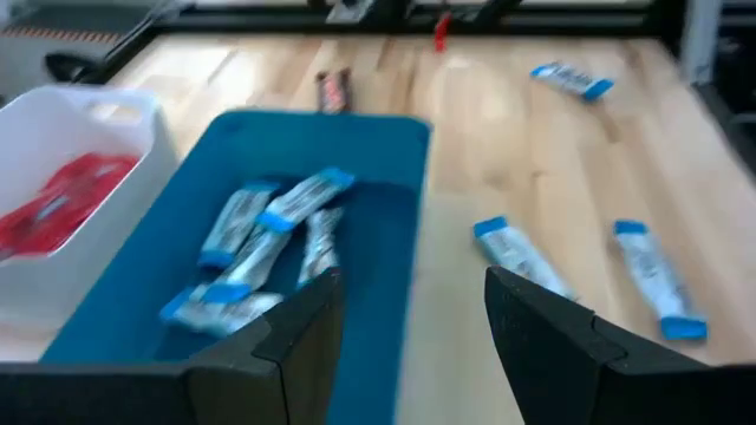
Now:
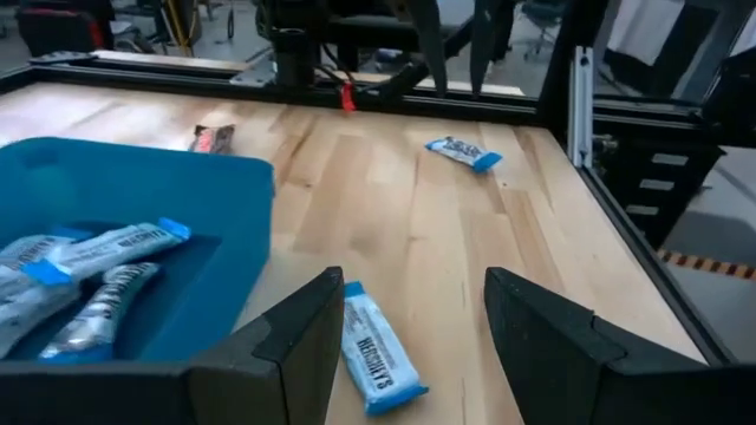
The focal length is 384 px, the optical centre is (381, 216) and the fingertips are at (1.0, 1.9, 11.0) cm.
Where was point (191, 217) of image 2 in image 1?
[353, 167]
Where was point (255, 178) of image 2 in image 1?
[411, 135]
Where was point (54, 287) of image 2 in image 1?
[280, 231]
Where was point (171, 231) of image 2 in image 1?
[340, 180]
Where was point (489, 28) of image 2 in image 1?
out of view
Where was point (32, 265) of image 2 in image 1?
[264, 217]
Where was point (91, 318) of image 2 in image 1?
[324, 254]
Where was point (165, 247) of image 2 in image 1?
[338, 193]
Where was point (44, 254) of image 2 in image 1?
[258, 205]
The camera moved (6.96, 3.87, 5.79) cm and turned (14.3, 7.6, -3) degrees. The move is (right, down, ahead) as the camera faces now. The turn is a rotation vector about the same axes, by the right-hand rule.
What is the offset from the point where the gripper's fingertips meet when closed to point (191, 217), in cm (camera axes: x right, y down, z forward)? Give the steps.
Same point in image 1: (353, 167)
Lens distortion: small
Corrected for the turn = (353, 167) rotated by (-14.3, -7.6, 3) degrees = (301, 261)
Shift in x = 301 - 191 = 110 px
Pixels from centre = 301 - 381 = -80 px
Depth = (focal length × move right - pixels from centre × move ahead) / shift = (384 × 6.96 - (-80) × 5.79) / 110 = (2672.64 - (-463.2)) / 110 = 3135.84 / 110 = 28.5 cm
Right of the camera = (x - centre x) × depth / focal length = (191 - 381) × 28.5 / 384 = -14.1 cm
Down from the camera = (y - centre y) × depth / focal length = (217 - 216) × 28.5 / 384 = 0.1 cm
From the fingertips = (right, down, depth) - fingertips = (-14.1, 0.1, 28.5) - (1.0, 1.9, 11.0) = (-15.1, -1.8, 17.5) cm
Between the fingers? no
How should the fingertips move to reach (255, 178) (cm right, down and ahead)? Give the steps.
Same point in image 1: (411, 135)
Lens distortion: small
Corrected for the turn = (411, 135) rotated by (-14.3, -7.6, 3) degrees = (361, 232)
Shift in x = 361 - 255 = 106 px
Pixels from centre = 361 - 381 = -20 px
Depth = (focal length × move right - pixels from centre × move ahead) / shift = (384 × 6.96 - (-20) × 5.79) / 106 = (2672.64 - (-115.8)) / 106 = 2788.44 / 106 = 26.3 cm
Right of the camera = (x - centre x) × depth / focal length = (255 - 381) × 26.3 / 384 = -8.6 cm
Down from the camera = (y - centre y) × depth / focal length = (178 - 216) × 26.3 / 384 = -2.6 cm
From the fingertips = (right, down, depth) - fingertips = (-8.6, -2.6, 26.3) - (1.0, 1.9, 11.0) = (-9.6, -4.5, 15.3) cm
Between the fingers? no
